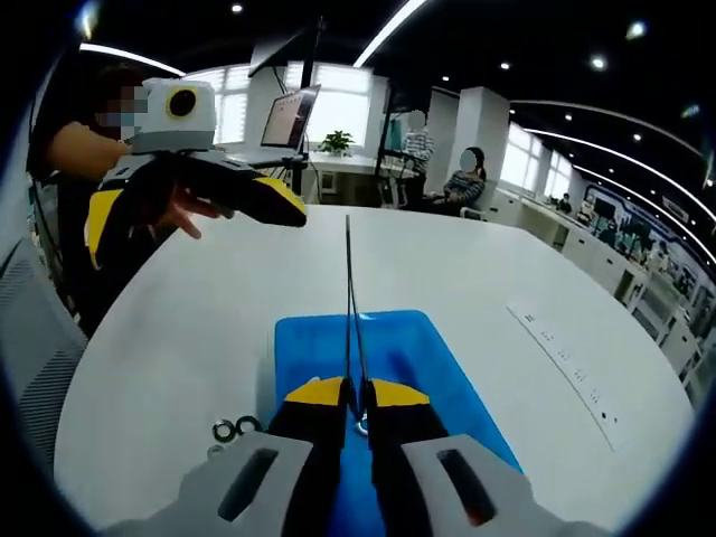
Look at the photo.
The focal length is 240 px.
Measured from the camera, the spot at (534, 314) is 30.0 centimeters away.
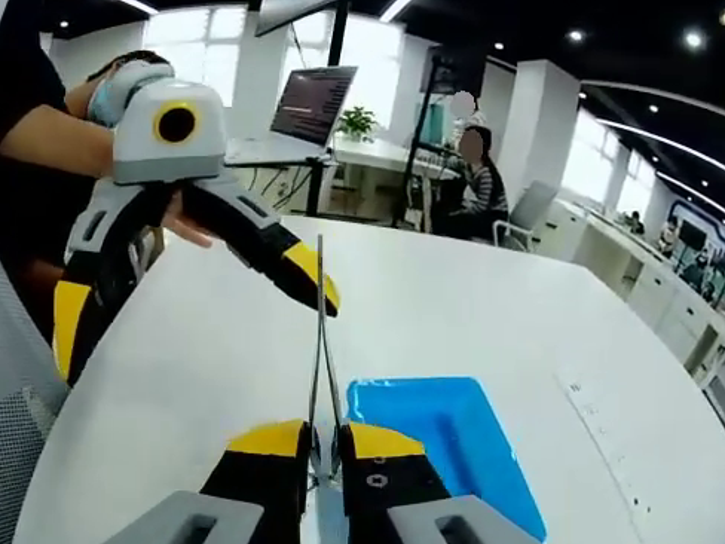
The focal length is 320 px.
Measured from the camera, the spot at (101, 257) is 12.0 centimeters away.
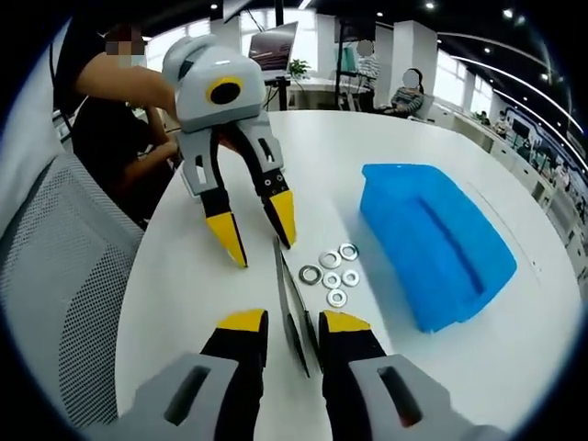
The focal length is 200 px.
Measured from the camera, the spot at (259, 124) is 16.3 centimeters away.
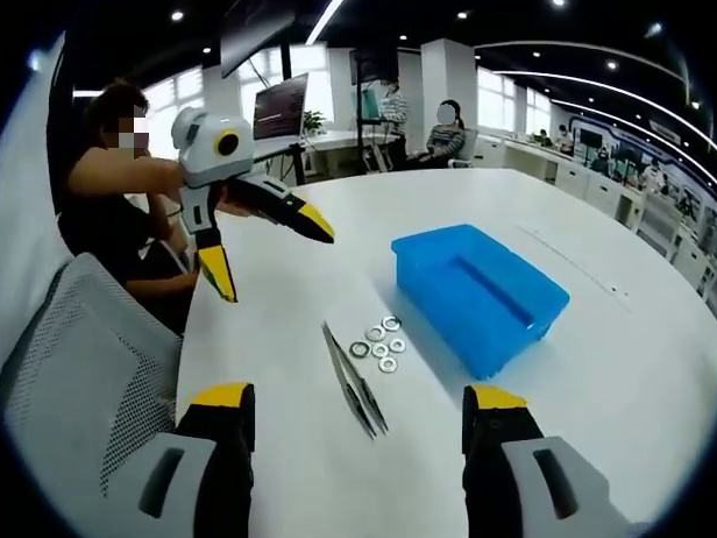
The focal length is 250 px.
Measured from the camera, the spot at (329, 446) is 14.0 centimeters away.
